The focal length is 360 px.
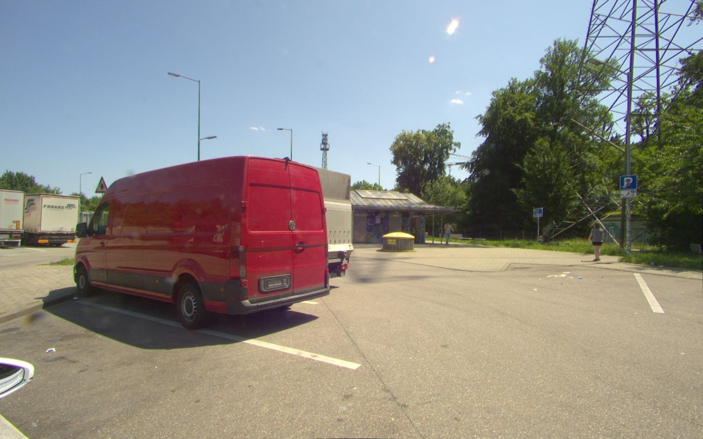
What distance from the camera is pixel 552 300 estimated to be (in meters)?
7.59

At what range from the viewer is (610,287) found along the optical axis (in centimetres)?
923

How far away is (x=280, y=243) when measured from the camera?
5.32 m

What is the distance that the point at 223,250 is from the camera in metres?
5.00

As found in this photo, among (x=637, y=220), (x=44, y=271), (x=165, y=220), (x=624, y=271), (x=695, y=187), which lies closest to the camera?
(x=165, y=220)

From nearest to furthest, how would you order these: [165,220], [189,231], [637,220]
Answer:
1. [189,231]
2. [165,220]
3. [637,220]

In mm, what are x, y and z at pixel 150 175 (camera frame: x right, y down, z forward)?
(-3685, -896, 6580)

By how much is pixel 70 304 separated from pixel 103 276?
75 cm

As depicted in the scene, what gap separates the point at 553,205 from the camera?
101 ft

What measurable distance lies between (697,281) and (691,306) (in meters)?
4.51

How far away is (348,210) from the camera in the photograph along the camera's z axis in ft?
31.1

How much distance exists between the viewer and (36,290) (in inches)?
320

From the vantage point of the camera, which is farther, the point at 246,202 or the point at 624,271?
the point at 624,271

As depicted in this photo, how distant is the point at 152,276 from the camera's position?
610cm

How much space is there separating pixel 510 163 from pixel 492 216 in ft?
29.1

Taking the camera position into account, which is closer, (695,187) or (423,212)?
(695,187)

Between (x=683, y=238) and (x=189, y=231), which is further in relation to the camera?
(x=683, y=238)

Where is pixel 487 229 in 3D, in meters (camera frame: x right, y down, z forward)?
(20.89, 0.50, 55.43)

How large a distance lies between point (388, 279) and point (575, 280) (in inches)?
217

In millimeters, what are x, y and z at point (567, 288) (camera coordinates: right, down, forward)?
(5531, 1524, 9211)

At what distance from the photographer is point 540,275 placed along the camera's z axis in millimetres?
11658

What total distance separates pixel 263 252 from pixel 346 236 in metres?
4.42

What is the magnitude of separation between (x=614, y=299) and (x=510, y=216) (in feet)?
142
